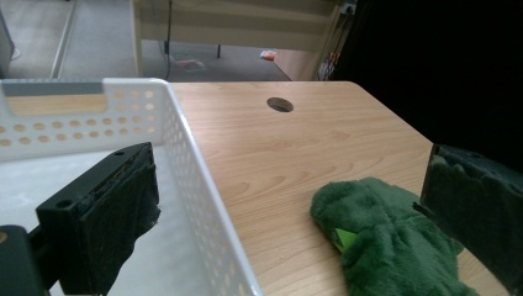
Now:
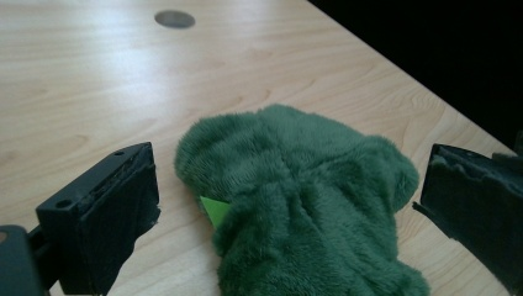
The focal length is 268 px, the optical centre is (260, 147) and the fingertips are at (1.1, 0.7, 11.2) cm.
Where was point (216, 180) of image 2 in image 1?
[347, 219]
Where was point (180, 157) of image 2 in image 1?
[317, 204]
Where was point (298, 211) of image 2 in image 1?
[398, 242]
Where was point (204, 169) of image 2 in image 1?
[337, 212]
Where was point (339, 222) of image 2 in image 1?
[423, 252]
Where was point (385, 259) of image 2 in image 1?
[452, 276]
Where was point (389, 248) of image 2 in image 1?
[453, 272]
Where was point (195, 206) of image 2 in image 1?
[322, 235]
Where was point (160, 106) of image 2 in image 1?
[285, 168]
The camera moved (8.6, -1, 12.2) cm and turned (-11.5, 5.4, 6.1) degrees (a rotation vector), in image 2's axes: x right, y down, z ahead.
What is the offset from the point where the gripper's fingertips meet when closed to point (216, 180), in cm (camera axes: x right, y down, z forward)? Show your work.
In image 1: (347, 219)
Lens distortion: small
With the camera's turn undone = (347, 219) rotated by (11.5, -5.4, -6.1) degrees = (322, 155)
Disparity in x = 322 - 216 = 106 px
Pixels from centre = 322 - 260 = 62 px
Depth = (focal length * move right - pixels from centre * move ahead) / disparity = (268 * 8.6 - 62 * 12.2) / 106 = (2304.8 - 756.4) / 106 = 1548.4 / 106 = 14.6 cm
Right of the camera = (x - centre x) * depth / focal length = (216 - 260) * 14.6 / 268 = -2.4 cm
Down from the camera = (y - centre y) * depth / focal length = (180 - 147) * 14.6 / 268 = 1.8 cm
From the fingertips = (right, down, depth) - fingertips = (-2.4, 1.8, 14.6) - (1.1, 0.7, 11.2) = (-3.5, 1.1, 3.4) cm
Is that point where the fingertips would close? no
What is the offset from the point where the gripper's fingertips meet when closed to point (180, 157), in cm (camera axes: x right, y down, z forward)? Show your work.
In image 1: (317, 204)
Lens distortion: small
With the camera's turn undone = (317, 204) rotated by (11.5, -5.4, -6.1) degrees = (293, 144)
Disparity in x = 293 - 180 = 113 px
Pixels from centre = 293 - 260 = 33 px
Depth = (focal length * move right - pixels from centre * move ahead) / disparity = (268 * 8.6 - 33 * 12.2) / 113 = (2304.8 - 402.6) / 113 = 1902.2 / 113 = 16.8 cm
Right of the camera = (x - centre x) * depth / focal length = (180 - 260) * 16.8 / 268 = -5.0 cm
Down from the camera = (y - centre y) * depth / focal length = (157 - 147) * 16.8 / 268 = 0.6 cm
From the fingertips = (right, down, depth) - fingertips = (-5.0, 0.6, 16.8) - (1.1, 0.7, 11.2) = (-6.1, -0.1, 5.6) cm
Is that point where the fingertips would close? no
